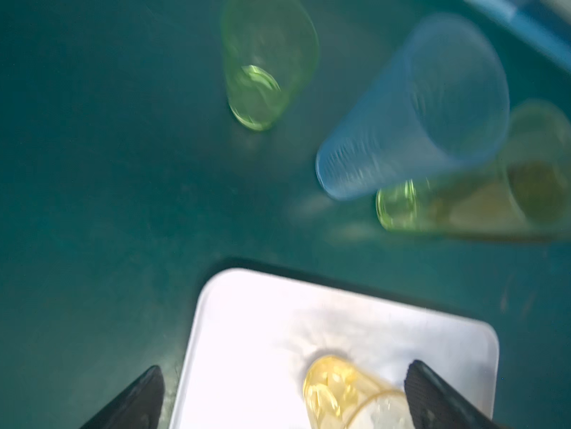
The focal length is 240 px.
Find the distance between pixel (143, 150) and pixel (262, 350). I need it in cm. Answer: 20.8 centimeters
Estimate the camera's range to pixel (516, 380). I need it in cm. Answer: 32.3 centimeters
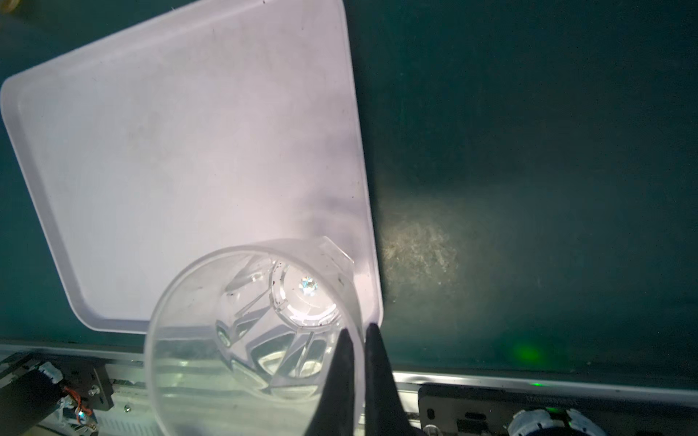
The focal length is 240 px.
Find the distance between pixel (199, 250) and pixel (523, 202). I need it in cm. Answer: 28.4 centimeters
Estimate the camera's range to pixel (249, 185). I need it in cm. Answer: 21.7 centimeters
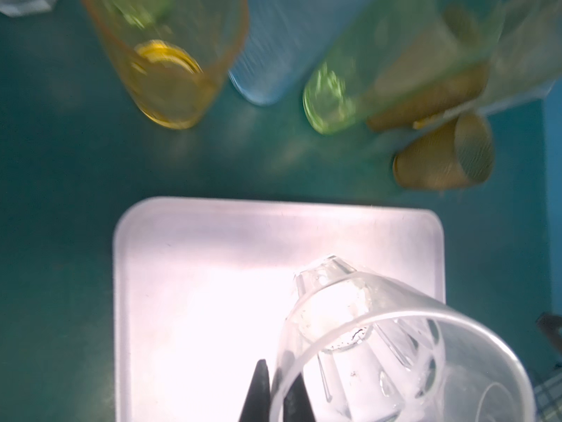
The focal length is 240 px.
Find the distance between pixel (119, 108) and pixel (422, 219). I need it in cm. Answer: 36.0 centimeters
Estimate the camera's range to pixel (393, 35). I need it in cm. Answer: 15.9 centimeters
